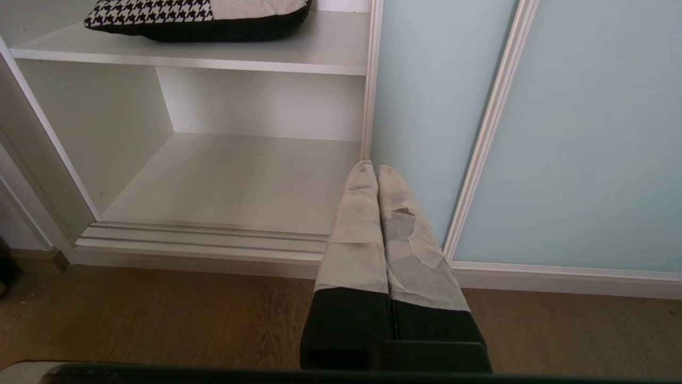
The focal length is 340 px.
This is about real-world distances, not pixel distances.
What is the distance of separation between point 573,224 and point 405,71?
49.6 cm

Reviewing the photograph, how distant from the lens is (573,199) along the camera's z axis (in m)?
0.687

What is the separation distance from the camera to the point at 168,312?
79.0 centimetres

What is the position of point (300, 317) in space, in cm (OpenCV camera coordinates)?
(-9.9, 28.2, 78.7)

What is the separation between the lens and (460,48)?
536mm

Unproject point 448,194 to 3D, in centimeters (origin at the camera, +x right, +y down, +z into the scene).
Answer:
(21.7, 0.2, 71.9)

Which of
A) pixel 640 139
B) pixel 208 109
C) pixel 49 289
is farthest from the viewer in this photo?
pixel 208 109

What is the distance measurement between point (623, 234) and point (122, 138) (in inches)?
50.50

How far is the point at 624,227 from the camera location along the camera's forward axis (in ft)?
2.392

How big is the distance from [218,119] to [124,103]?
0.955 feet

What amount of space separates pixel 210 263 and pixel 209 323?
0.495 ft

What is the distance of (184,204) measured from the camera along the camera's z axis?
0.968 meters

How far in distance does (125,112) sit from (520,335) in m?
1.167

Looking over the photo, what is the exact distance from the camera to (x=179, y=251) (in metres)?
0.855

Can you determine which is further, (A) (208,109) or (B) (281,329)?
(A) (208,109)

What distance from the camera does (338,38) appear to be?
71.9 cm

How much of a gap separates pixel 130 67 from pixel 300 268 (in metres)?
0.746

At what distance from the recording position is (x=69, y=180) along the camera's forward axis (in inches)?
32.84

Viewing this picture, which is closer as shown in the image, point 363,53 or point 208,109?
point 363,53

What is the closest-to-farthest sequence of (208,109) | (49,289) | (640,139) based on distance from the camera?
(640,139) < (49,289) < (208,109)

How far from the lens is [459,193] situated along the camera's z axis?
714 millimetres

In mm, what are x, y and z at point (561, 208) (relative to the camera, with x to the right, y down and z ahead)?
(444, 30, 703)
